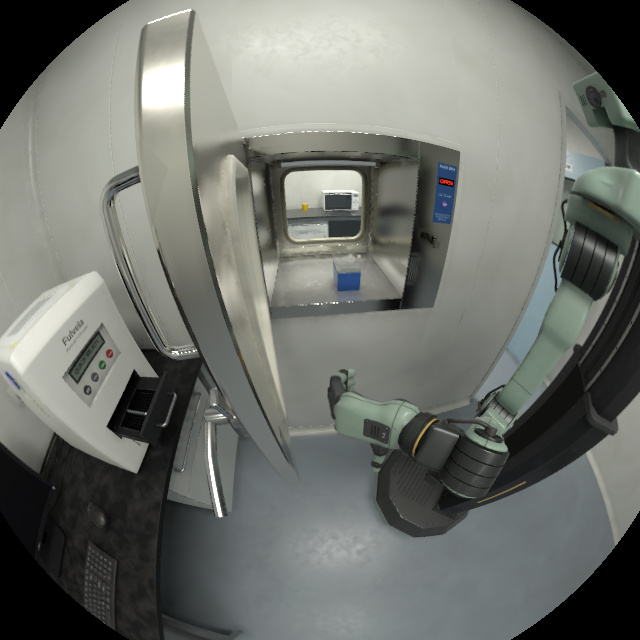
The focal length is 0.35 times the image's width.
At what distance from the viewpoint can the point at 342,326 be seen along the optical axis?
2.800 feet

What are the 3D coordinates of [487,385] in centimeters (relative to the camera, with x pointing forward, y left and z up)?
(149.1, -143.2, -56.0)

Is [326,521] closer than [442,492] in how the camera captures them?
No

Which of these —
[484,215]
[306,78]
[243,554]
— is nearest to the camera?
[306,78]

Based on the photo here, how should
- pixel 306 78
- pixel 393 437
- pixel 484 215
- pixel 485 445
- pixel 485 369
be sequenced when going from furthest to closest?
1. pixel 485 369
2. pixel 484 215
3. pixel 306 78
4. pixel 393 437
5. pixel 485 445

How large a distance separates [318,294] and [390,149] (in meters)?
0.547

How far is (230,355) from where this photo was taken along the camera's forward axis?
12.3 cm

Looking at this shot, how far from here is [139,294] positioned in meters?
0.105

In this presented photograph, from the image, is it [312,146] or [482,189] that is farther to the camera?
[482,189]

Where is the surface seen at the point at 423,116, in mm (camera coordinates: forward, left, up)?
(411, -301, 592)

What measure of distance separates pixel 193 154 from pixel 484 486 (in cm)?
33.9

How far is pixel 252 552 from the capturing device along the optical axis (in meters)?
0.691

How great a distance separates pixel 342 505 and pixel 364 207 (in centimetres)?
158.8

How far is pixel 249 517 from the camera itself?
2.843ft

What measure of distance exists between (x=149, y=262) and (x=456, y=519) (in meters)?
1.680

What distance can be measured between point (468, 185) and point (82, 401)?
4.078 feet

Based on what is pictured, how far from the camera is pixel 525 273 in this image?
29.95 inches

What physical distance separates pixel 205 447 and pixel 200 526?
1359mm

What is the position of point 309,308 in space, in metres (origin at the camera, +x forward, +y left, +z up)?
(0.776, 0.036, 0.040)

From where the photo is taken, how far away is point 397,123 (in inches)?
17.02

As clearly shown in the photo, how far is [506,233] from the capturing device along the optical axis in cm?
64.1

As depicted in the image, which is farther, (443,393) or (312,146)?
(443,393)

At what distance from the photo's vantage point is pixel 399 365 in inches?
40.74
